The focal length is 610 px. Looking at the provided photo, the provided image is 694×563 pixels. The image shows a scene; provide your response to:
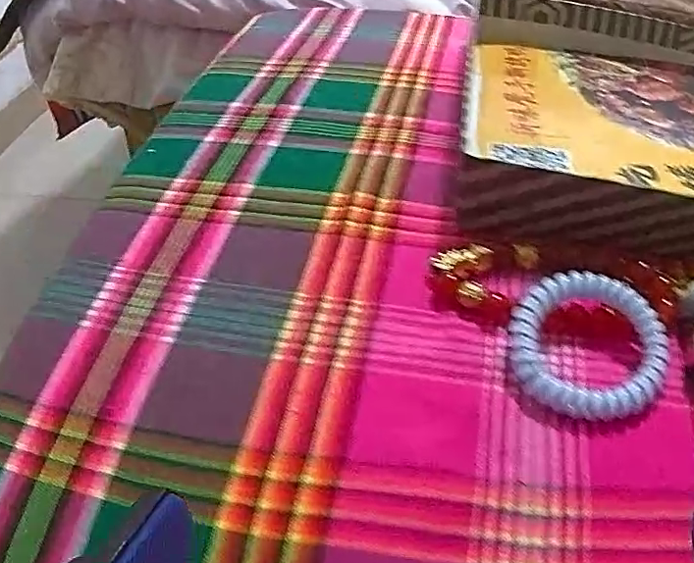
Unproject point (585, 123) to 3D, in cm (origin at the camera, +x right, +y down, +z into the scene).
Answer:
(12.6, -8.7, 29.9)

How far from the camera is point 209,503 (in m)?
0.16

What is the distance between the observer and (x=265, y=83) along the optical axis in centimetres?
34.3

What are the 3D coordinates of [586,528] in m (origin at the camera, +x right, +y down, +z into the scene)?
(0.065, 0.069, 0.148)

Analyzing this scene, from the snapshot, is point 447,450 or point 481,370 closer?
point 447,450

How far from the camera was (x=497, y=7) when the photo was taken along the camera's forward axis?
1.242ft

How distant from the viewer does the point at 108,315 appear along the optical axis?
0.697 ft

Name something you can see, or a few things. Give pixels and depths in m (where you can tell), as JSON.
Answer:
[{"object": "plaid cloth", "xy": [354, 414], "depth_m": 0.180}, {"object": "pale blue coil band", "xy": [588, 352]}]

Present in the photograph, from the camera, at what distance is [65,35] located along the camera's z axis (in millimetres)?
649

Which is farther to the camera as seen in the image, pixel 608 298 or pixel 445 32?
pixel 445 32

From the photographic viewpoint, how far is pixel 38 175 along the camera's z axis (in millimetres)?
1228

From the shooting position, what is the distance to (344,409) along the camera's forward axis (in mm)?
181

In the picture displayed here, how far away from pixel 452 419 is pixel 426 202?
0.11 meters

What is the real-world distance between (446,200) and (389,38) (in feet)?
0.63

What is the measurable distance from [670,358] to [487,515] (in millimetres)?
93

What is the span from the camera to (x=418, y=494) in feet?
0.52

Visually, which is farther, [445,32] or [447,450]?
[445,32]

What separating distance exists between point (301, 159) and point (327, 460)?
0.519 feet
